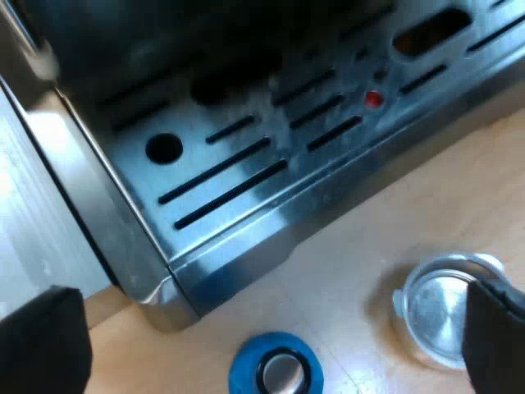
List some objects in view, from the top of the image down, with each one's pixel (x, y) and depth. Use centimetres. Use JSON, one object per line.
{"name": "silver espresso machine", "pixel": [193, 145], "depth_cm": 25.6}
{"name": "blue round tamper", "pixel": [270, 363], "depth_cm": 26.4}

